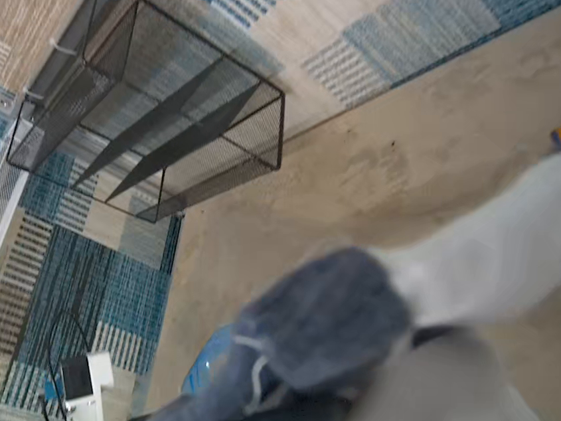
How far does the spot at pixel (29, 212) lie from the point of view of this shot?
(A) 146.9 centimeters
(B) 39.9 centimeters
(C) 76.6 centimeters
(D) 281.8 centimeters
(C) 76.6 centimeters
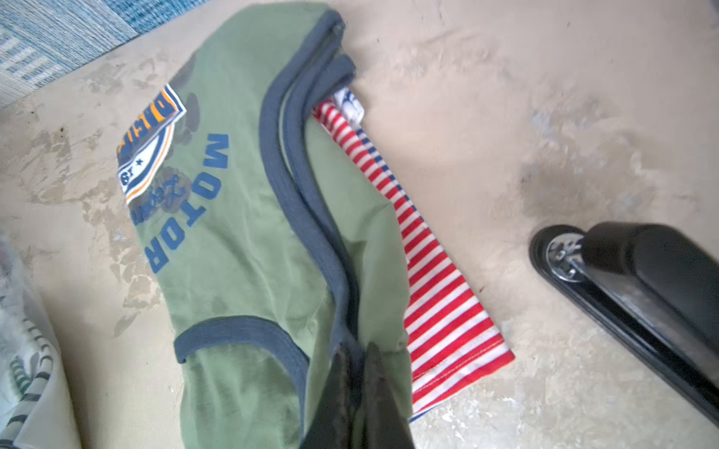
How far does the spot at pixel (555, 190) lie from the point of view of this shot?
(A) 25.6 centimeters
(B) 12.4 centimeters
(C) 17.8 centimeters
(C) 17.8 centimeters
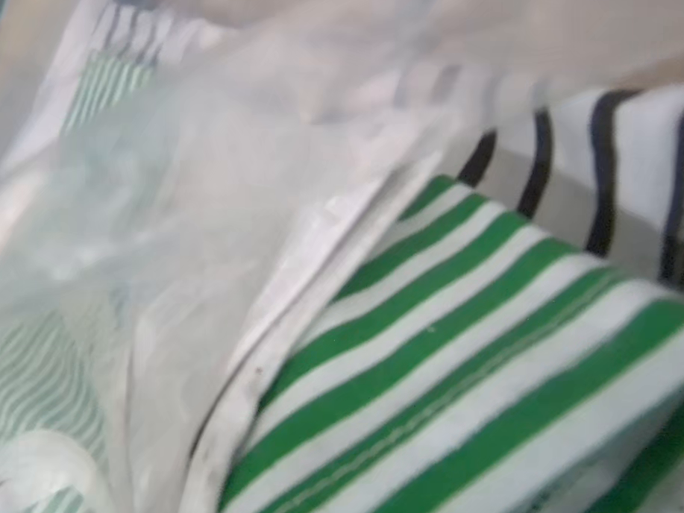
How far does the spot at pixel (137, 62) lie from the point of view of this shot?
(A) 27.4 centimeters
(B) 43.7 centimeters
(A) 27.4 centimeters
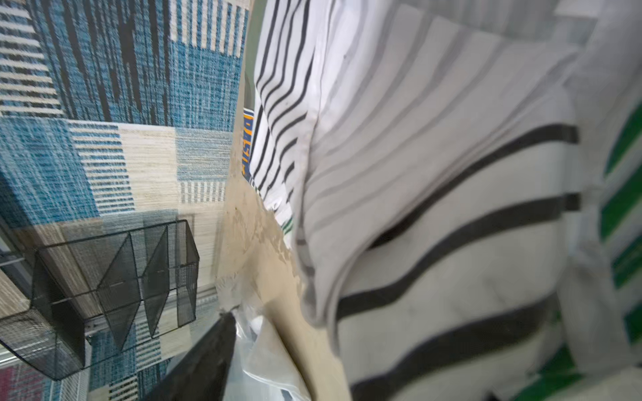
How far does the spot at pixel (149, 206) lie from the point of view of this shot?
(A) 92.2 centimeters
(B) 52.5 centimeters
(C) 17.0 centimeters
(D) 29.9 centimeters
(B) 52.5 centimeters
